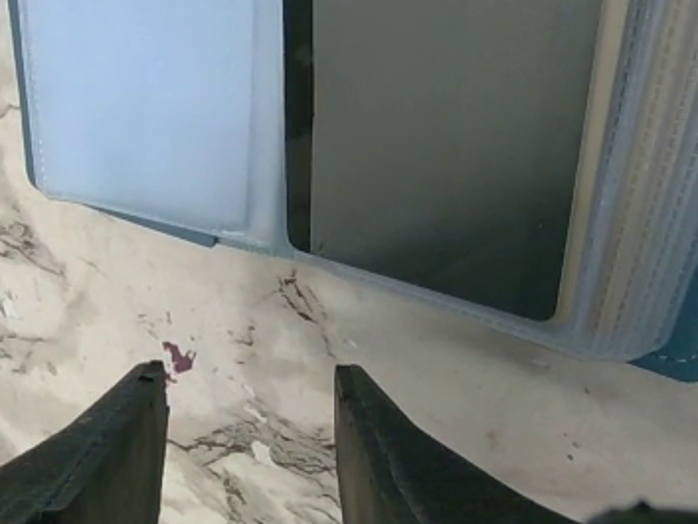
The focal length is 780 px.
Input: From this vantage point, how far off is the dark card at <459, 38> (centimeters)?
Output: About 11.9cm
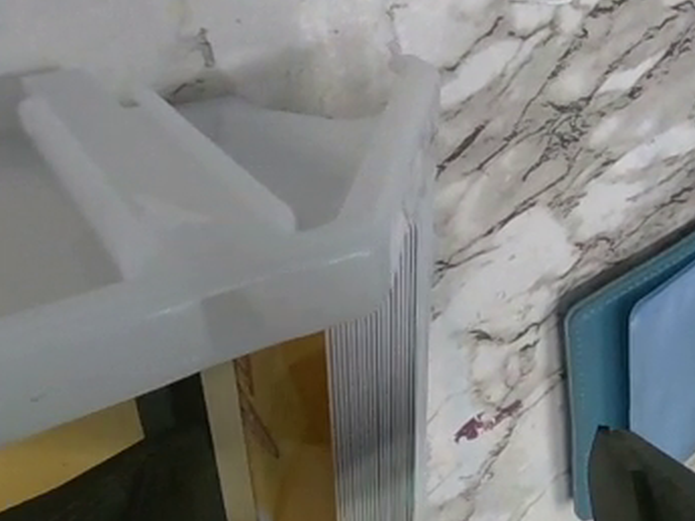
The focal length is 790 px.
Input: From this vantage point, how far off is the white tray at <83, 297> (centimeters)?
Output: About 7.4cm
